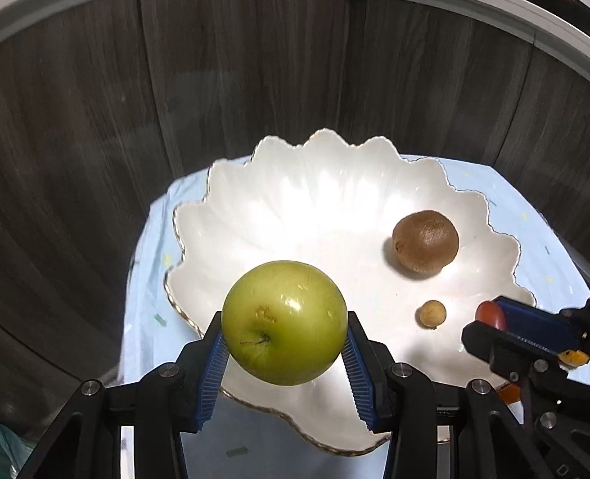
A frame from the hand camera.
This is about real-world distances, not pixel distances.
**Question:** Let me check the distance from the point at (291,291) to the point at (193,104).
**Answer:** 371 mm.

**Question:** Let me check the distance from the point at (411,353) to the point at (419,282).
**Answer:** 71 mm.

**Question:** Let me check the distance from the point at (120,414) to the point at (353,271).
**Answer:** 210 mm.

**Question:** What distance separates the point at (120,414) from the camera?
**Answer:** 57 mm.

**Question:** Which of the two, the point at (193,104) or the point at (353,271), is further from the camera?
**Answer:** The point at (193,104).

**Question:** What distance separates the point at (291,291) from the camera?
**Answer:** 87 mm.

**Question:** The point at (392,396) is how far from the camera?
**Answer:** 68 mm.

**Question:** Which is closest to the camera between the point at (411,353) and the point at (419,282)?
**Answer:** The point at (411,353).

